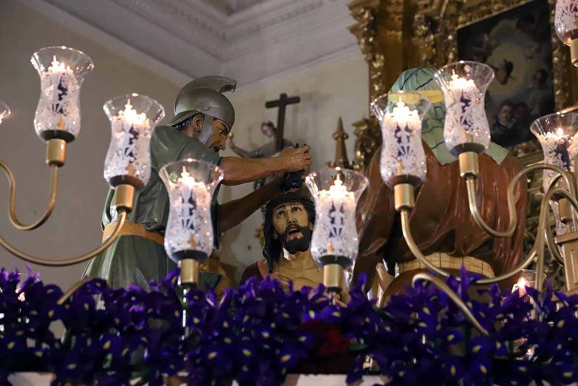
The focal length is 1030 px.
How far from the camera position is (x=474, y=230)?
3.44 m

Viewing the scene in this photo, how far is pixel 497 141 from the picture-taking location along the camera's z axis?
6.59 metres

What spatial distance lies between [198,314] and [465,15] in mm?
4924

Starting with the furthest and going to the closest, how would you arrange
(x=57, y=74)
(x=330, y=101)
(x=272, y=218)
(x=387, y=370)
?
1. (x=330, y=101)
2. (x=272, y=218)
3. (x=57, y=74)
4. (x=387, y=370)

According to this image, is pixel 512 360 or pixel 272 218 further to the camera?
pixel 272 218

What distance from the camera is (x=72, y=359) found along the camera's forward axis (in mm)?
2574

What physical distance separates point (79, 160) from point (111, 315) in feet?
16.0

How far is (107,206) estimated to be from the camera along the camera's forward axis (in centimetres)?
395

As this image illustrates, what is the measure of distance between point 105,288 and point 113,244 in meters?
0.92

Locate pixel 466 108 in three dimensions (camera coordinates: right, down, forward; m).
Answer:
(0.51, -0.24, 2.94)

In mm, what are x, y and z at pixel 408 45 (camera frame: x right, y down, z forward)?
(855, -1055, 7379)

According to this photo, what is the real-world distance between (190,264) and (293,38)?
588cm

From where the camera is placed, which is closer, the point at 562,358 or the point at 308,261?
the point at 562,358

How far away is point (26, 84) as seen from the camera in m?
7.20

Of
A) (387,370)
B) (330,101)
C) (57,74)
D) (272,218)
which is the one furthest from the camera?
(330,101)

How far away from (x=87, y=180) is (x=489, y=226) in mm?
4541

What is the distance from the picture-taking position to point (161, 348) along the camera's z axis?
262cm

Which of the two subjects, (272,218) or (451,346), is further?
(272,218)

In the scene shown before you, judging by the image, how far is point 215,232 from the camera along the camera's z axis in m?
3.97

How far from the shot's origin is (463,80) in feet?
9.77

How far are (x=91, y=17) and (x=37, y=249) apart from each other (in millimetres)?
1950

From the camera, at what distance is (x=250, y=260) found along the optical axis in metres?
7.97

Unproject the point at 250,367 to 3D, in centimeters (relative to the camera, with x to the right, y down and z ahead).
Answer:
(-9, 43, 254)
